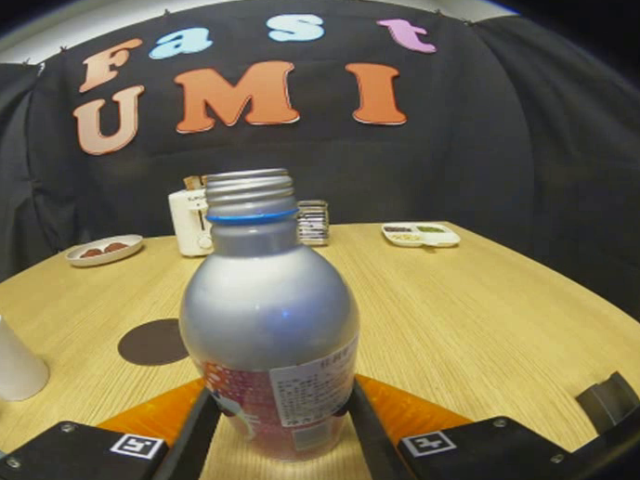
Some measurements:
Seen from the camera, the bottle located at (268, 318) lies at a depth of 8.8 centimetres.
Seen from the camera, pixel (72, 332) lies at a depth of 28.7 centimetres.
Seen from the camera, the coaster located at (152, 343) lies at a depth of 28.8 centimetres.
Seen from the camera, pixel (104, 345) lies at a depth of 26.9 centimetres.
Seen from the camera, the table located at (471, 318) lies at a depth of 34.4 centimetres.
